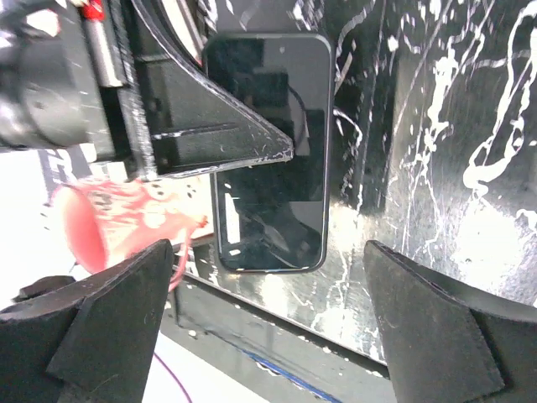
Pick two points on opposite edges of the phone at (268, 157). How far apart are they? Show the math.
Real span ≈ 13.9 cm
Edges: (268, 34), (268, 270)
Span in pixels = 270 - 34 = 236 px
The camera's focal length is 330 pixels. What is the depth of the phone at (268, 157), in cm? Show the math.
Depth = focal length × real span / span in pixels = 330 × 13.9 / 236 = 19.4 cm
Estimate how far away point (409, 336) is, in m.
0.101
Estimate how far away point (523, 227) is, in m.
0.202
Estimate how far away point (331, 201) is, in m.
0.273
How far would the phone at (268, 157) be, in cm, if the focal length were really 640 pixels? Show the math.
Depth = focal length × real span / span in pixels = 640 × 13.9 / 236 = 37.7 cm
